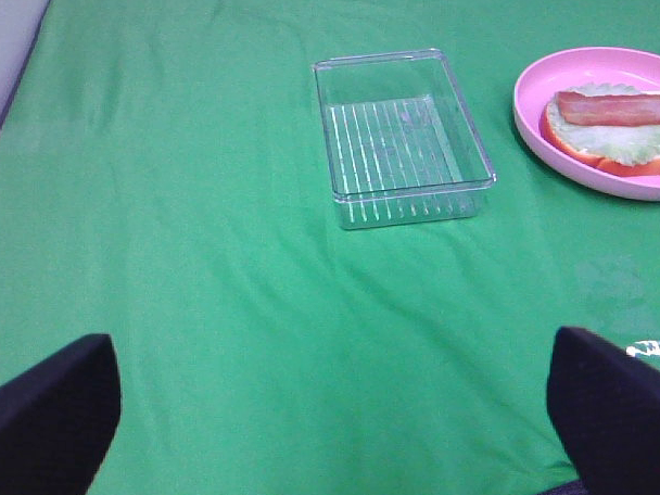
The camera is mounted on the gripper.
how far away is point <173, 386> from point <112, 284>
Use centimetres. 11 centimetres
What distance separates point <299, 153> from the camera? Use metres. 0.52 metres
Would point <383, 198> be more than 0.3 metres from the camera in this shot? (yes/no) yes
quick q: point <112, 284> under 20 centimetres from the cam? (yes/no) no
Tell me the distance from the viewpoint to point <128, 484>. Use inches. 14 inches
